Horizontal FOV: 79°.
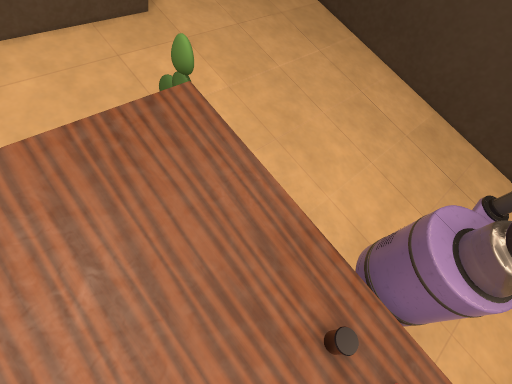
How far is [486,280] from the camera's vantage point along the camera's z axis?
73.7 centimetres

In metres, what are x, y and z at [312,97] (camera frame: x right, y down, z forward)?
(0.460, -0.770, 2.535)

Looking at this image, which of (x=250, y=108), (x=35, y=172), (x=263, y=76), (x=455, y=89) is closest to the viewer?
(x=35, y=172)

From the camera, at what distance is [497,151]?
2.752 metres

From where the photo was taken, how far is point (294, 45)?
2796 millimetres

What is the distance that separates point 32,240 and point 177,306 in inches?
14.19

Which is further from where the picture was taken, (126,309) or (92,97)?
(92,97)

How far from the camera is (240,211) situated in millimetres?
894

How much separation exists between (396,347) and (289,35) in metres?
2.730

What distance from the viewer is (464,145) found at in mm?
2843

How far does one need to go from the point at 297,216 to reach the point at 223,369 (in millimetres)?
452

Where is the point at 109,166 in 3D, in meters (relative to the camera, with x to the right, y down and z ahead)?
(-0.396, -0.069, 0.842)

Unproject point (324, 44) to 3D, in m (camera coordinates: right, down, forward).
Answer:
(0.648, -1.395, 2.943)

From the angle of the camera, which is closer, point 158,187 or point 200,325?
point 200,325

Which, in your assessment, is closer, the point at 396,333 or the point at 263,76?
the point at 396,333

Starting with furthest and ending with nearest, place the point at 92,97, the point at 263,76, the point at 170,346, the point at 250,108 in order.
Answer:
the point at 263,76, the point at 250,108, the point at 92,97, the point at 170,346

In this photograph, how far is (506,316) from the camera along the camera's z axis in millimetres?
2072

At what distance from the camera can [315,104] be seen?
2.506 metres

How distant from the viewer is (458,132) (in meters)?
2.910

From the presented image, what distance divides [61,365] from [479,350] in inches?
88.48

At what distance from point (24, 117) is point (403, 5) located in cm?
303.7

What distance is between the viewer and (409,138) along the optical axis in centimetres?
265.5

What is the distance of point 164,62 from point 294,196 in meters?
1.340
